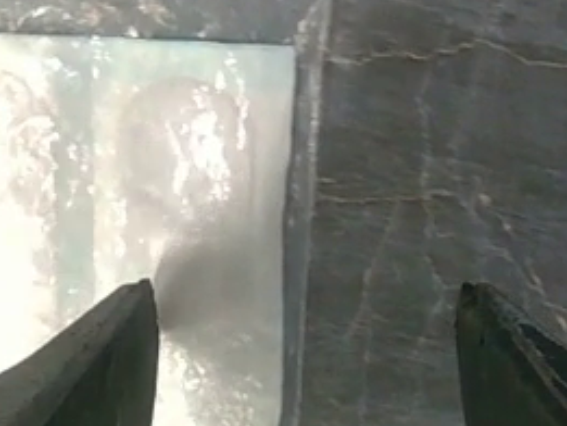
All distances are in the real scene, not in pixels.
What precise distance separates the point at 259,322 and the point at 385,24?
0.053 meters

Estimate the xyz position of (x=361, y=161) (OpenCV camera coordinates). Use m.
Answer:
(0.013, -0.008, 0.150)

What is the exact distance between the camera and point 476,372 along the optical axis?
12.9 cm

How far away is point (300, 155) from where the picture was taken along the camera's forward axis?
15.1cm

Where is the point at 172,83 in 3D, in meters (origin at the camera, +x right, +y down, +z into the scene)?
(-0.017, -0.021, 0.150)

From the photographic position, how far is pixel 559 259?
150 mm

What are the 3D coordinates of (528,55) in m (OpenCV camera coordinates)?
(0.038, -0.024, 0.142)

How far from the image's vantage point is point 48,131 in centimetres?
15.4

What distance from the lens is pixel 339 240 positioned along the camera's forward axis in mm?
154

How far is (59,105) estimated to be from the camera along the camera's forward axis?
0.153 meters

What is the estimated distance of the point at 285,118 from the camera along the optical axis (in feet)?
0.490

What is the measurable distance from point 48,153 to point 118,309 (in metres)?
0.039

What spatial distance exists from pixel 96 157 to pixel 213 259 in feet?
0.083

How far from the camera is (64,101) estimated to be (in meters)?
0.153

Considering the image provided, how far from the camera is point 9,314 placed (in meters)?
0.164

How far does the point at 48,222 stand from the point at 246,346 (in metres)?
0.039
